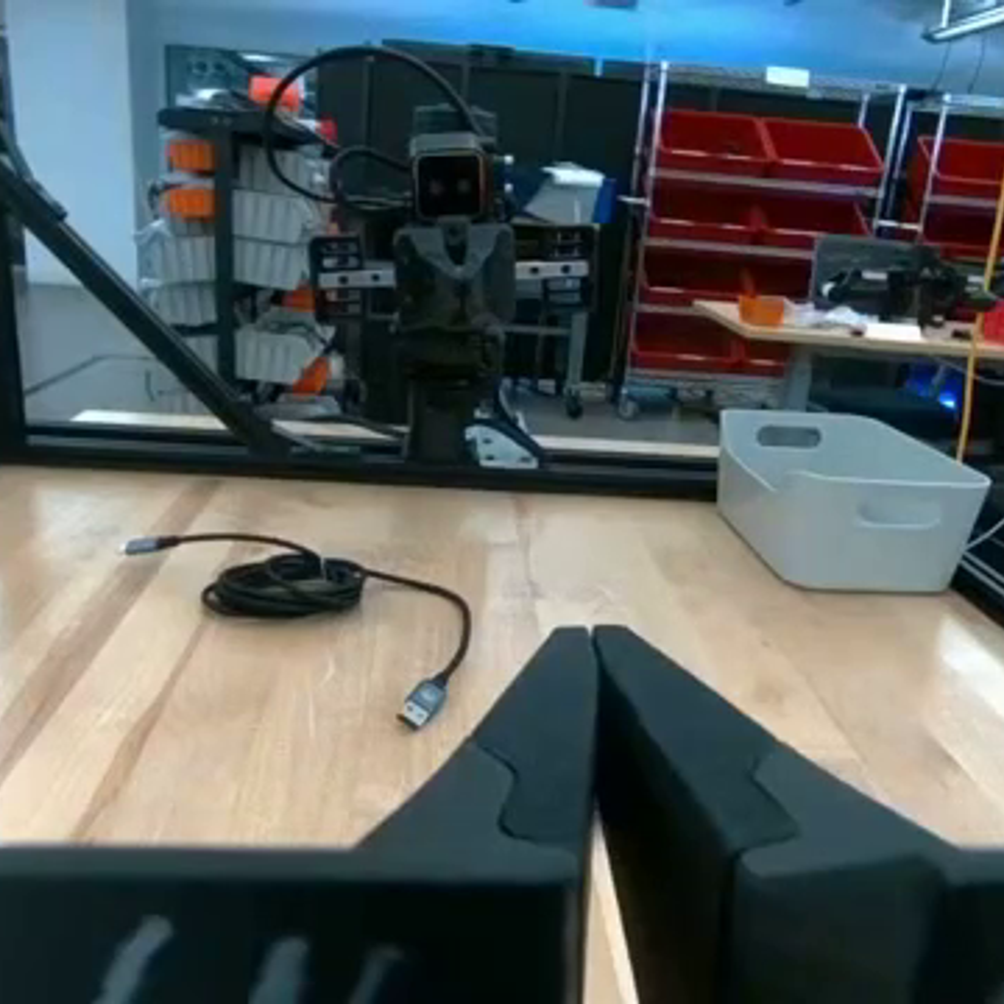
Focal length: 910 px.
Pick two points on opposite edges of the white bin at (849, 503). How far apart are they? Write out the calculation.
True size ≈ 18.5 cm
Edge pixels: (722, 494), (978, 512)
Size in the image = √((978 − 722)² + (512 − 494)²) = 257 px
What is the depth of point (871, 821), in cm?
6.1
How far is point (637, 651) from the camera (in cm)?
9.7
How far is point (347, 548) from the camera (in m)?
0.614
